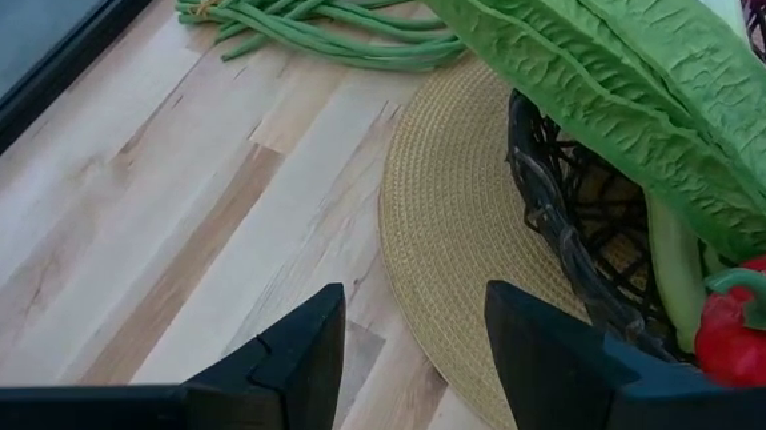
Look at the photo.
[request] How far forward along the approach axis does the leafy stalk at (610, 75) sit relative to the gripper's fingertips? I need it in cm. Return JSON.
[reply] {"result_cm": 8.3}
[request] How far forward is the beans at (323, 40), measured from the fingertips along where the gripper points? I need it in cm. Return JSON.
[reply] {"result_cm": 29.4}
[request] How much do the fingers need to go left or right to get in line with the leafy stalk at (610, 75)? I need it in cm. Return JSON. Use signs: + is right.
[reply] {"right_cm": 8.2}
[request] lateral/vertical alignment correction for the beans at (323, 40)
I need it in cm. Return JSON. Use signs: + is right and up.
[reply] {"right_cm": -5.4, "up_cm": 8.0}
[request] Based on the wrist camera image, which vertical direction must the end effector shift to point directly at the leafy stalk at (610, 75)? Return JSON.
[reply] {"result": "up"}
